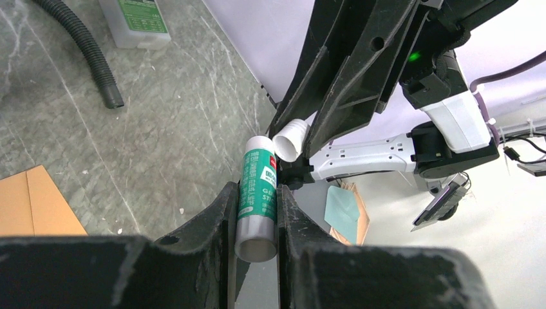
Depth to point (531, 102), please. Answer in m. 0.695
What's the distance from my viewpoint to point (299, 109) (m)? 0.186
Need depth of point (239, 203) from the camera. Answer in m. 0.129
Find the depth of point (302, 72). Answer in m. 0.183
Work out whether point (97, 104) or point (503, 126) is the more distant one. point (503, 126)
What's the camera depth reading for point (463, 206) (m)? 1.175
